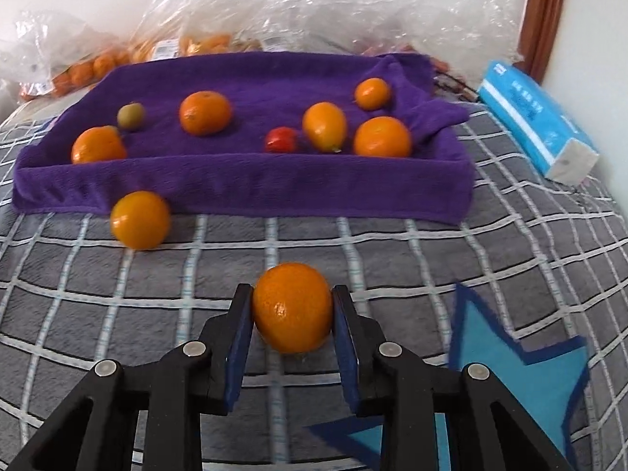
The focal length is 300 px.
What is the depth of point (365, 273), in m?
0.150
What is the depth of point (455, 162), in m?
0.163
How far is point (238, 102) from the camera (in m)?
0.269
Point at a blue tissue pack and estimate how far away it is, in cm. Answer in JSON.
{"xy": [538, 121], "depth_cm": 21.1}
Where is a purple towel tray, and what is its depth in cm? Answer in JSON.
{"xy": [239, 184], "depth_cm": 16.3}
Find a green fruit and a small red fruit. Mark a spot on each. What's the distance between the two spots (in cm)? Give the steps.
Green fruit: pixel (129, 115), depth ≈ 22.2 cm
Small red fruit: pixel (281, 139), depth ≈ 19.6 cm
Difference in the image plane ≈ 14.1 cm
Depth difference = 22.2 − 19.6 = 2.6 cm
Total distance = √(difference in the image plane² + depth difference²) = √(14.1² + 2.6²) = 14.3 cm
